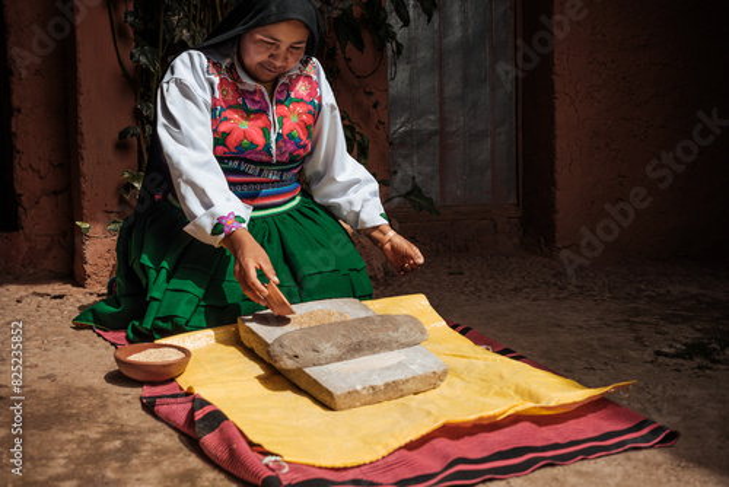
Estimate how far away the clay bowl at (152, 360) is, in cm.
211.1
